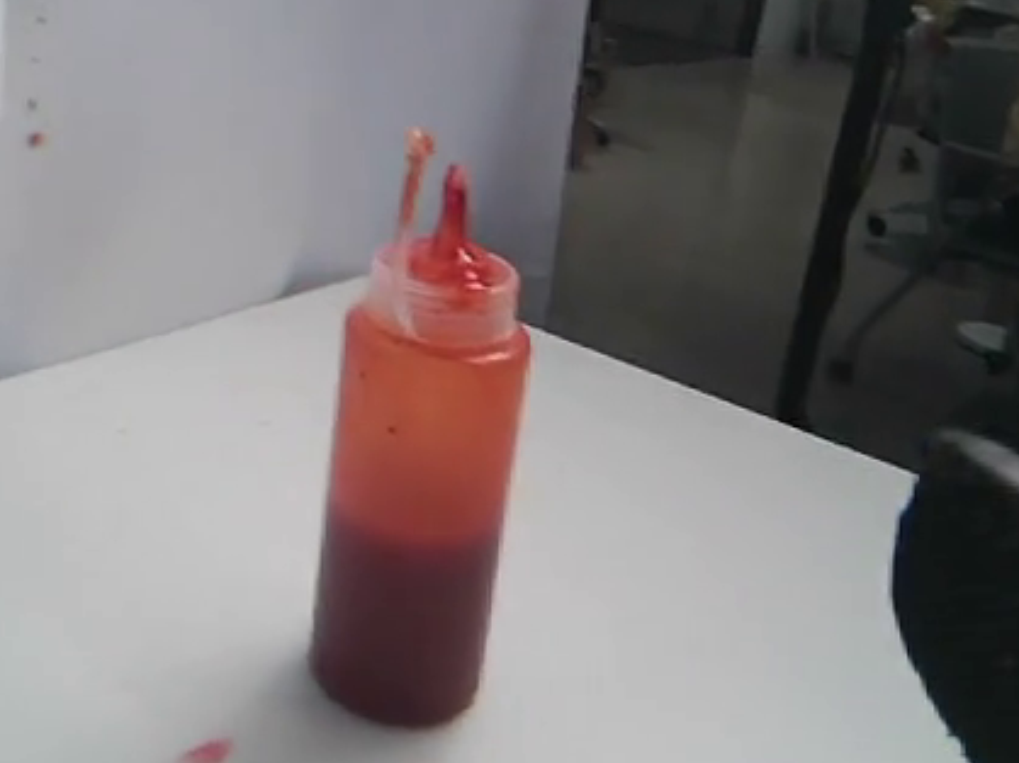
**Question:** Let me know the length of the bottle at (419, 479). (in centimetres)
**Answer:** Around 20.5 cm, longest side.

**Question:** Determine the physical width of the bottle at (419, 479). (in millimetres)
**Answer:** Approximately 65 mm.

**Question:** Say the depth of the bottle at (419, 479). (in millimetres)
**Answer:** Approximately 409 mm.

